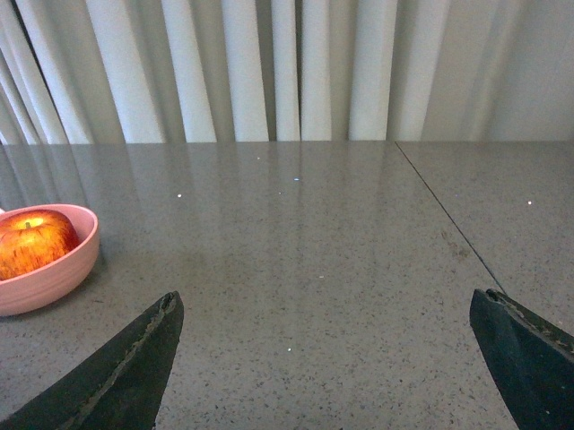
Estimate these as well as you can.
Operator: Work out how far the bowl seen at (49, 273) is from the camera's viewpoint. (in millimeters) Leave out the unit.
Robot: 295
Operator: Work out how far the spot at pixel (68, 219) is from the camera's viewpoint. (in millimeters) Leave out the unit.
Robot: 362
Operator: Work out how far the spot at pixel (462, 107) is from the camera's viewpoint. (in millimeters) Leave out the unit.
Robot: 711
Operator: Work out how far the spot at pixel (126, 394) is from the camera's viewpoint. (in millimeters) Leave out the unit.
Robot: 71
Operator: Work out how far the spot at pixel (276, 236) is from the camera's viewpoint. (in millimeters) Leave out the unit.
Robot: 422
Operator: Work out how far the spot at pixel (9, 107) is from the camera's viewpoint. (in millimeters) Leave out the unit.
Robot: 705
